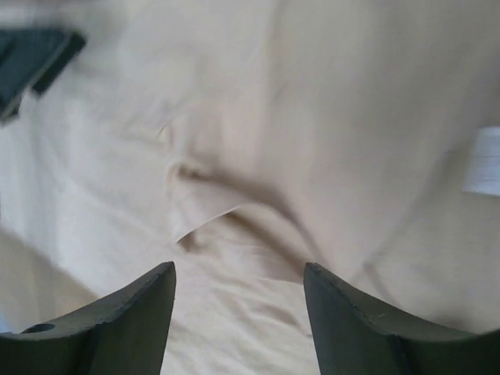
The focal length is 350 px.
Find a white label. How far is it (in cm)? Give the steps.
Location: (492, 162)
Endpoints: (491, 128), (491, 194)
Apparent size = 194 - 128 = 66 px
True size ~ 3.1 cm
Distance from the camera = focal length * true size / apparent size = 350 * 3.1 / 66 = 16.4 cm
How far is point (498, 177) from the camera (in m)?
0.16
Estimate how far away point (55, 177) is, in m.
0.46
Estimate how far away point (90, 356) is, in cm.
6.3
